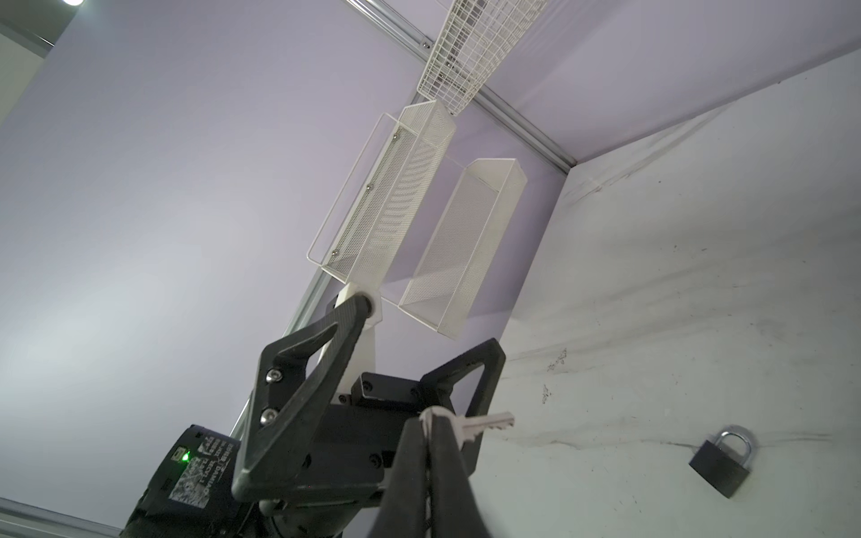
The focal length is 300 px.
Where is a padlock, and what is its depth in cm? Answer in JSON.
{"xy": [724, 473], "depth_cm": 26.2}
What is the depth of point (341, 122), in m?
0.606
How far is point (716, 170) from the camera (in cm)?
40.3
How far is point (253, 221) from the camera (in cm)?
56.3
